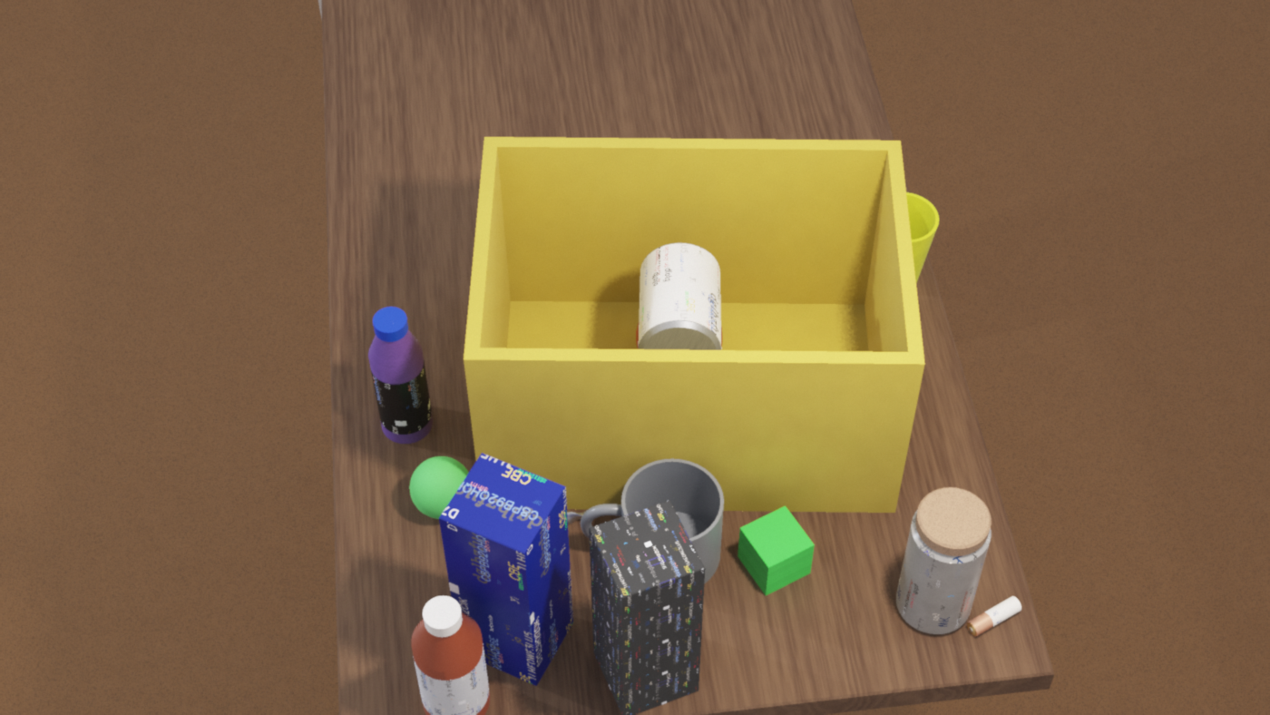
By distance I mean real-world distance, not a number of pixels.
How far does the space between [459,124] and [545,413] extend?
0.537m

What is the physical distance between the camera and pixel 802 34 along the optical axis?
2.070 metres

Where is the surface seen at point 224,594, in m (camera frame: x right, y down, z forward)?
(-0.604, 0.349, 2.665)

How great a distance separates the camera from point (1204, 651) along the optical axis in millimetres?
2602

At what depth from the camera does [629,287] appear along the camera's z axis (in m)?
1.800

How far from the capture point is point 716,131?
1.973 m

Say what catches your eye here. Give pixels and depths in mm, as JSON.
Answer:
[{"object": "jar", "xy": [943, 560], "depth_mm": 1488}, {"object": "box", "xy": [511, 563], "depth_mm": 1409}]

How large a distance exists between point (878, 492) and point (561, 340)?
356 mm

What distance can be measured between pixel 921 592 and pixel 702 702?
0.208 meters

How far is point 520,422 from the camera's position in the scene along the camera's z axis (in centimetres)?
156.2

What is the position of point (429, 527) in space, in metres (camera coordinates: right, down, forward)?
(-0.188, 0.155, 1.654)

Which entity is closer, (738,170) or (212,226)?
(738,170)

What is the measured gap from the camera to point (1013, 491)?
277.6 cm

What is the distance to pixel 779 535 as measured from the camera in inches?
62.66

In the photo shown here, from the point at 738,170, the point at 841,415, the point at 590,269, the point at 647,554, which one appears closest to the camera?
the point at 647,554

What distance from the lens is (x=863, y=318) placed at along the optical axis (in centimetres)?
180.3

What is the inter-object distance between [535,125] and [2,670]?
1.222m

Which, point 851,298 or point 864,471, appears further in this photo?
point 851,298
